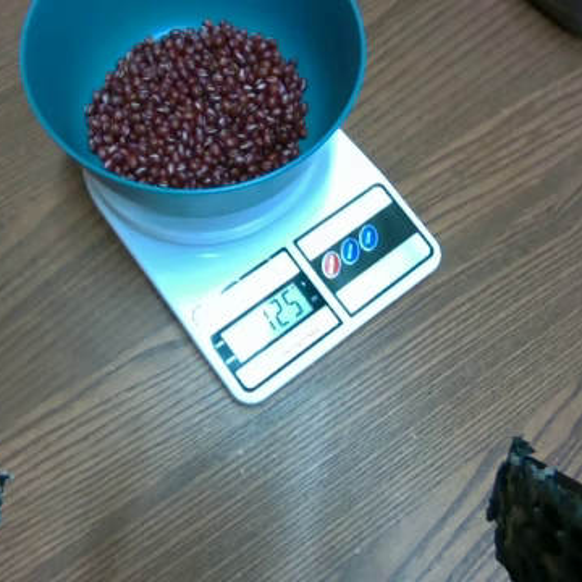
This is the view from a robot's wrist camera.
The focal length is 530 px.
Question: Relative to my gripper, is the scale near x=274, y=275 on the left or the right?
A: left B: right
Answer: B

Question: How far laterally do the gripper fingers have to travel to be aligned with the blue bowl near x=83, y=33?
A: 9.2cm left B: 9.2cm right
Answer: A

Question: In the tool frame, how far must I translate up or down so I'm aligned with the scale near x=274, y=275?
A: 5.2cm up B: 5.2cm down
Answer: B

